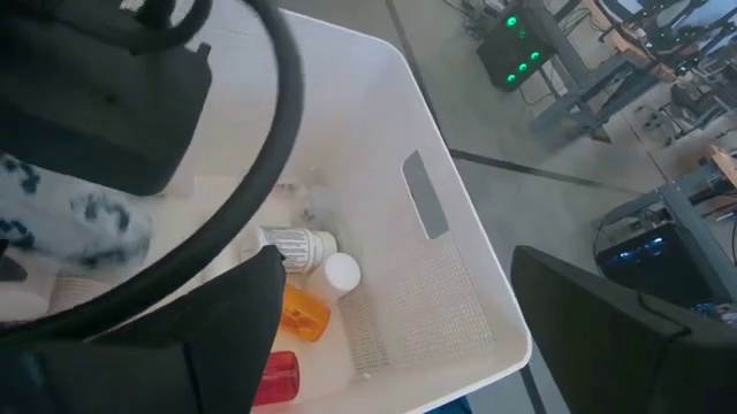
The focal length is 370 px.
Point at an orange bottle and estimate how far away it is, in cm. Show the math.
Pixel: (305, 316)
Opposite edges: (293, 334), (312, 294)
Size in the image = √((312 - 293)² + (334 - 294)²) = 44 px
Physical size ≈ 4.3 cm
Depth = focal length · physical size / size in the image = 370 · 4.3 / 44 = 36.2 cm
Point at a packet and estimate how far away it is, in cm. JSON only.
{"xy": [69, 219], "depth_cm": 19.5}
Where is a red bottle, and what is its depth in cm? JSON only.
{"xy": [276, 374], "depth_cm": 32.9}
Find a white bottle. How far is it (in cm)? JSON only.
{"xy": [302, 244], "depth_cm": 38.7}
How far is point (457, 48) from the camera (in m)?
3.053
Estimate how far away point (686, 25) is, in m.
2.633
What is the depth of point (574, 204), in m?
2.690
